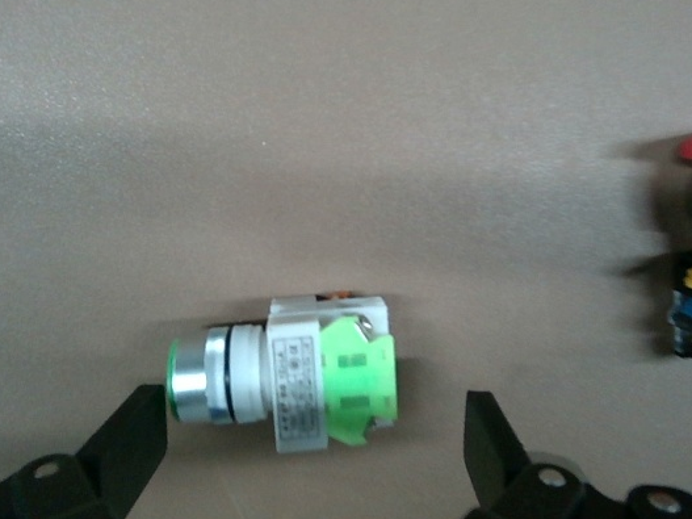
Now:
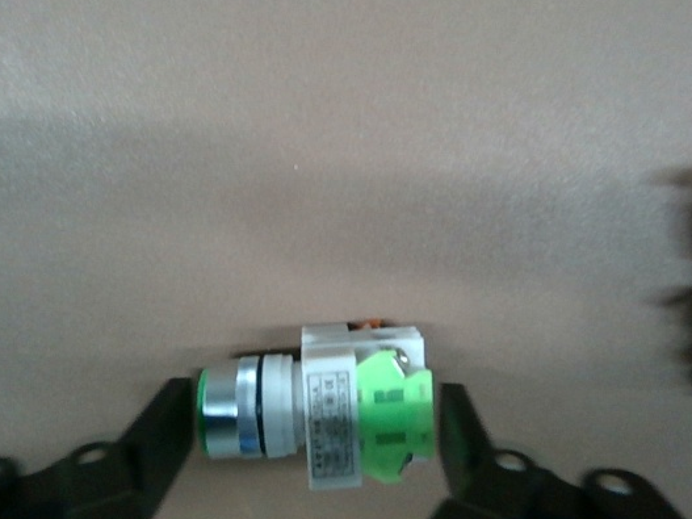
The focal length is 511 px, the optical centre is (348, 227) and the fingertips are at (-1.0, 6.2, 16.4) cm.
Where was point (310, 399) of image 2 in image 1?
[276, 364]
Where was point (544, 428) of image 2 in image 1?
[509, 396]
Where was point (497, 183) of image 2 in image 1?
[460, 157]
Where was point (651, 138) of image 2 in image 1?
[610, 113]
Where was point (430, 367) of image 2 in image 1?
[393, 334]
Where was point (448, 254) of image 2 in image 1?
[414, 227]
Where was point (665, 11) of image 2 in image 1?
out of view
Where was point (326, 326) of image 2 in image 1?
[295, 298]
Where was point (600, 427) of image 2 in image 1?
[565, 395]
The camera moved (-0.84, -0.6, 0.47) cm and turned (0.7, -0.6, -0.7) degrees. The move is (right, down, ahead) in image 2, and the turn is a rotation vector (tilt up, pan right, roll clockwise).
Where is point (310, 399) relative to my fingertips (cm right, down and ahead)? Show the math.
Same point in image 1: (276, 364)
Lens distortion: small
Without the rotation = (276, 364) rotated by (-0.7, 0.6, 0.7) degrees = (280, 370)
Parallax in x = 280 - 310 = -30 px
Pixels from centre = 280 - 348 = -68 px
Depth = (focal length × move right - pixels from centre × move ahead) / parallax = (511 × (-0.84) - (-68) × 0.47) / (-30) = (-429.24 - (-31.96)) / (-30) = -397.28 / (-30) = 13.2 cm
Right of the camera = (x - centre x) × depth / focal length = (310 - 348) × 13.2 / 511 = -1.0 cm
Down from the camera = (y - centre y) × depth / focal length = (399 - 227) × 13.2 / 511 = 4.4 cm
Offset = (right, down, depth) - fingertips = (-1.0, 4.4, 13.2) - (-1.0, 6.2, 16.4) = (0.0, -1.8, -3.2) cm
Would closing now pinch that exact spot? no
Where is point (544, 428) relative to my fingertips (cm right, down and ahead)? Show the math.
Same point in image 1: (509, 396)
Lens distortion: small
Without the rotation = (509, 396) rotated by (-0.7, 0.6, 0.7) degrees = (513, 406)
Parallax in x = 513 - 544 = -31 px
Pixels from centre = 513 - 348 = 165 px
Depth = (focal length × move right - pixels from centre × move ahead) / parallax = (511 × (-0.84) - 165 × 0.47) / (-31) = (-429.24 - 77.55) / (-31) = -506.79 / (-31) = 16.3 cm
Right of the camera = (x - centre x) × depth / focal length = (544 - 348) × 16.3 / 511 = 6.3 cm
Down from the camera = (y - centre y) × depth / focal length = (428 - 227) × 16.3 / 511 = 6.4 cm
Offset = (right, down, depth) - fingertips = (6.3, 6.4, 16.3) - (-1.0, 6.2, 16.4) = (7.3, 0.2, -0.1) cm
Would closing now pinch that exact spot? no
